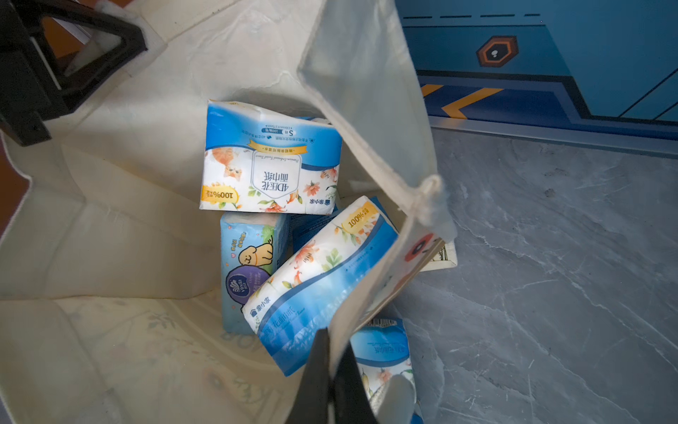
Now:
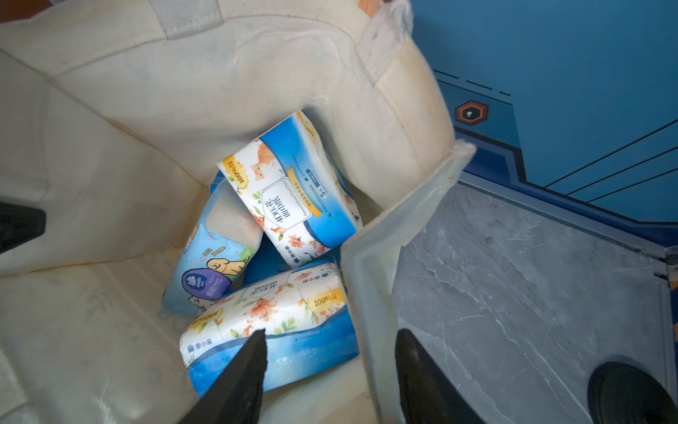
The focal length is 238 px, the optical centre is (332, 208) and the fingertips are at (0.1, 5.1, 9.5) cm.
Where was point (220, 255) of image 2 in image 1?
[245, 244]
